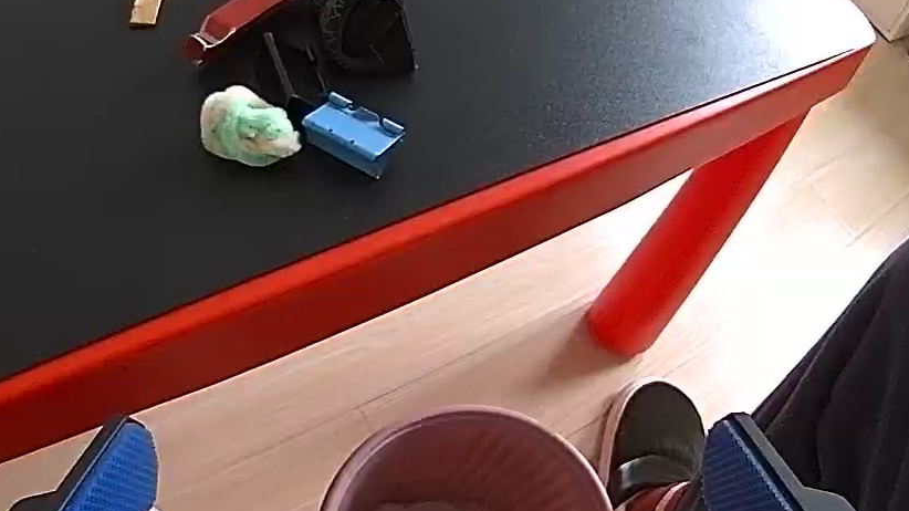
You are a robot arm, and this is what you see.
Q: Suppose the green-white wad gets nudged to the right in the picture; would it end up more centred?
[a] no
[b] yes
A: b
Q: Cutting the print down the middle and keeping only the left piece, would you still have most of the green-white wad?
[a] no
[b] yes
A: b
